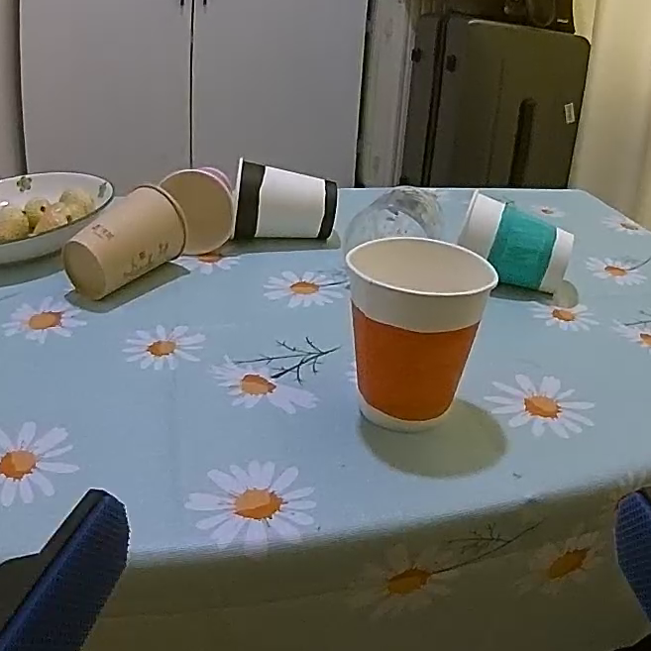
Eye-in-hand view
**Question:** how long the teal-sleeved cup at (529, 251) is? No need to be exact. Answer in a sentence.
**Answer:** The longest visible dimension of the teal-sleeved cup at (529, 251) is 93 millimetres.

**Question:** Depth of the teal-sleeved cup at (529, 251) from the viewer? No need to be exact. Answer in a sentence.
**Answer:** In camera coordinates, the teal-sleeved cup at (529, 251) has a depth of 478 millimetres.

**Question:** Which is farther from the spot the photo was taken from, the brown paper cup at (138, 233) or the orange-sleeved paper cup at (419, 295)? Answer in a sentence.
**Answer:** Seen from the camera, of the brown paper cup at (138, 233) and the orange-sleeved paper cup at (419, 295) the further one is the brown paper cup.

**Question:** Ignore everything else; how wide is the teal-sleeved cup at (529, 251)? No need to be exact. Answer in a sentence.
**Answer:** The teal-sleeved cup at (529, 251) has a width of 61 millimetres.

**Question:** What's the span of the orange-sleeved paper cup at (419, 295) along its longest direction? No need to be exact. Answer in a sentence.
**Answer:** From one end to the other, the orange-sleeved paper cup at (419, 295) is roughly 104 millimetres.

**Question:** Let me check the distance from the teal-sleeved cup at (529, 251) to the brown paper cup at (138, 233). No need to be exact. Answer in a sentence.
**Answer:** From the teal-sleeved cup at (529, 251) to the brown paper cup at (138, 233) it is 307 millimetres.

